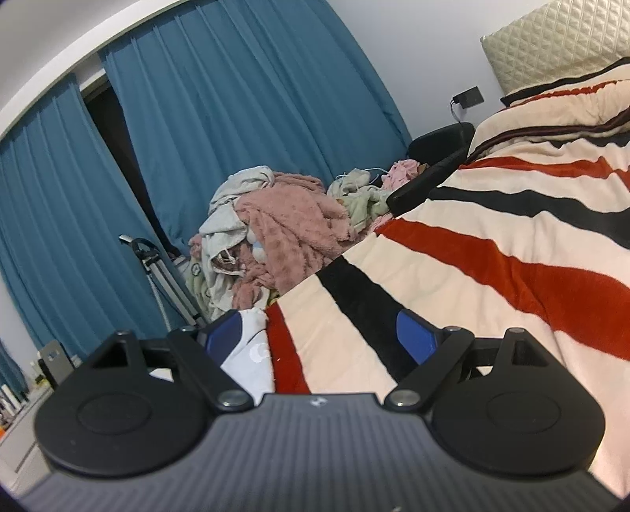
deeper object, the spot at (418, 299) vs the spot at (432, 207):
spot at (432, 207)
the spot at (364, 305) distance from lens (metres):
0.563
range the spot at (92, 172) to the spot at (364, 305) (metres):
1.923
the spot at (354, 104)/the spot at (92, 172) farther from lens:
spot at (354, 104)
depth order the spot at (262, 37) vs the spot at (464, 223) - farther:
spot at (262, 37)
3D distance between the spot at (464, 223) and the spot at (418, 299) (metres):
0.236
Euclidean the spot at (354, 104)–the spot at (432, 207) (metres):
1.477
